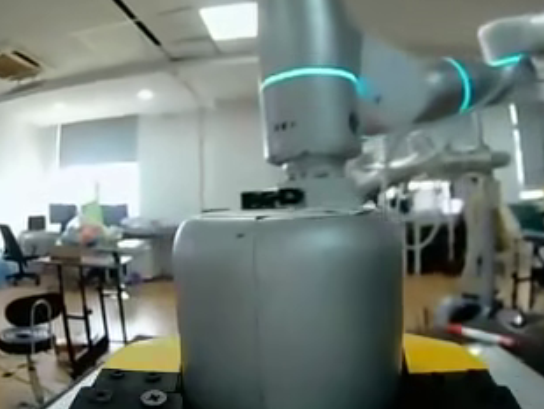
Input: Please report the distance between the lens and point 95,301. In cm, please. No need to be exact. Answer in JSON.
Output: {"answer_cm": 333}
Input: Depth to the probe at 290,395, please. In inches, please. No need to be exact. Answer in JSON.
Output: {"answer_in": 3}
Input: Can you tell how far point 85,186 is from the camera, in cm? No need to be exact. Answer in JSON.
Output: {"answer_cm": 482}
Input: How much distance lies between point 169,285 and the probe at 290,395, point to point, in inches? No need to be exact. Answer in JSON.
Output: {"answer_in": 208}
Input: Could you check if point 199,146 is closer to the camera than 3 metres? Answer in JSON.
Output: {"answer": false}
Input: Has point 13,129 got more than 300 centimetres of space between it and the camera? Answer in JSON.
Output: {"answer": true}
